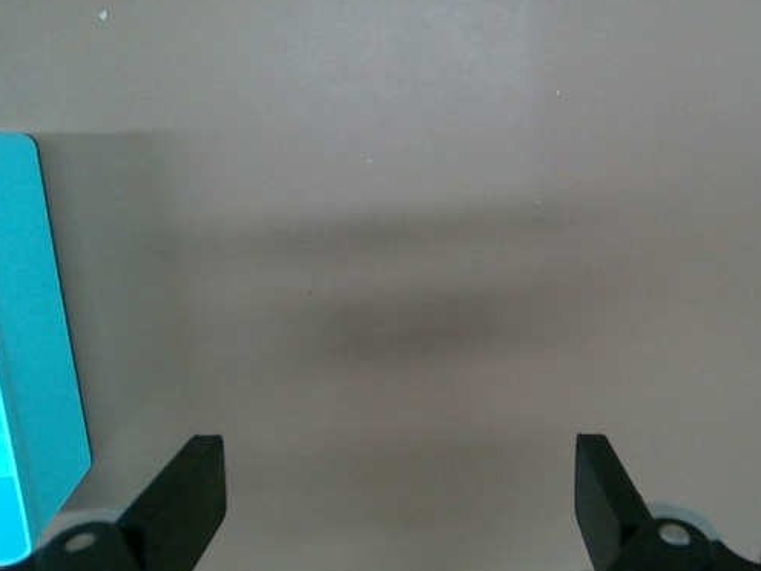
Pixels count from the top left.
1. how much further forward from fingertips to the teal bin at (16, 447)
247 millimetres.
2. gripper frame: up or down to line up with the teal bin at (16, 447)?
Down.
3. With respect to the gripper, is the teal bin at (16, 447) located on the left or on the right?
Left.
